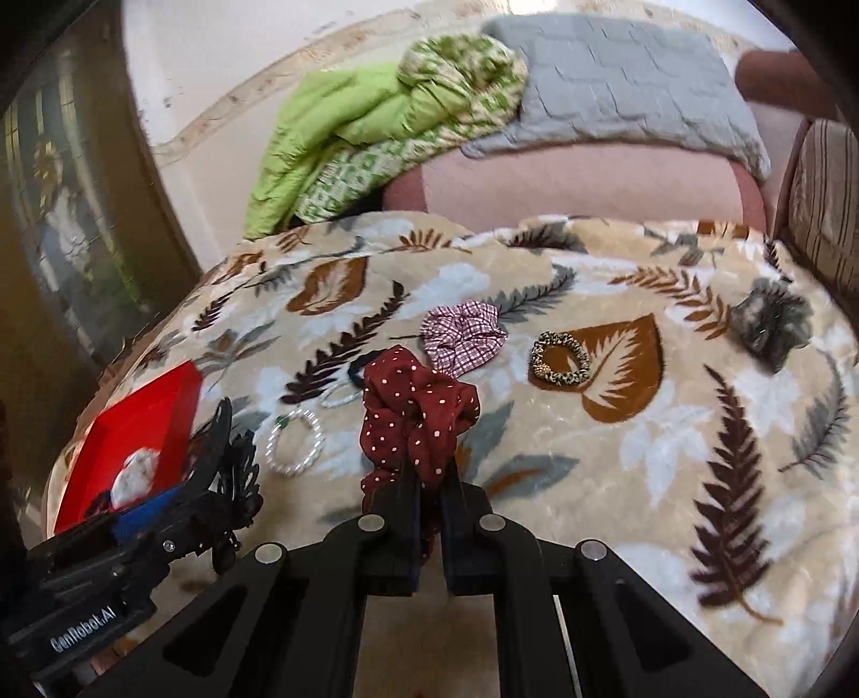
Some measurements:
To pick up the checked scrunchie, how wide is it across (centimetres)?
7.3 centimetres.
